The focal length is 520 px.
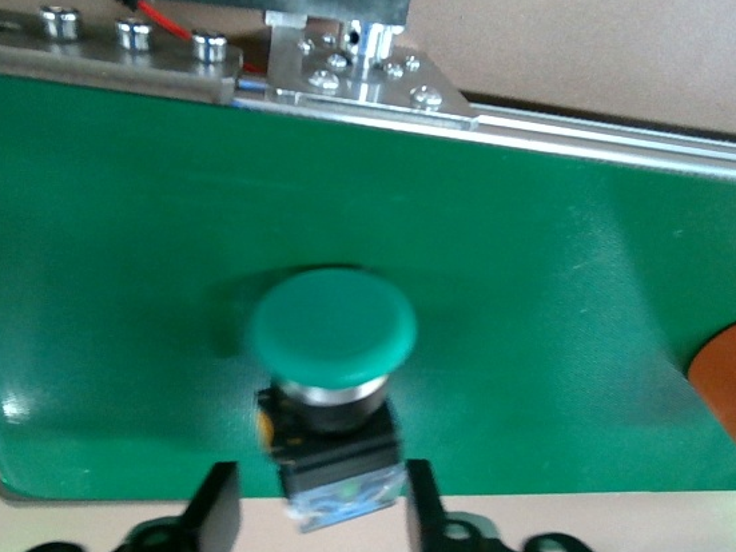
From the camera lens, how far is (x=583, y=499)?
38.2cm

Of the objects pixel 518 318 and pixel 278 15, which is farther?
pixel 518 318

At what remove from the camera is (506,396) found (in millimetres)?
177

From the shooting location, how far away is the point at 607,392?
184 mm

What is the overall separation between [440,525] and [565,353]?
0.08m

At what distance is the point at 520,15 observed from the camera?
172 millimetres

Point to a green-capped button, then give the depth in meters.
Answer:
[331, 366], 0.122 meters

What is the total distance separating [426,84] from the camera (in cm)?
13.5

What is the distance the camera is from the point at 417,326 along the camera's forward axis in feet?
0.50

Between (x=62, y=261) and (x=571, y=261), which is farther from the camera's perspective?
(x=571, y=261)

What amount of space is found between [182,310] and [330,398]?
0.05m

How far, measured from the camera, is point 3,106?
0.10 metres

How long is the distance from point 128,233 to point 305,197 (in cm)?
4.3

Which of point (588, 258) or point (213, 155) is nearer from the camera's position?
point (213, 155)

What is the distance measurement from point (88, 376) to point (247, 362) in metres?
0.05

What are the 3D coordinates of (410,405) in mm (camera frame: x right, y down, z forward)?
(14, 44, 173)

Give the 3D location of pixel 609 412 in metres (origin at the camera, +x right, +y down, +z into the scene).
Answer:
(0.089, 0.050, 0.191)

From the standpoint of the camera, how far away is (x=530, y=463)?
0.20 meters
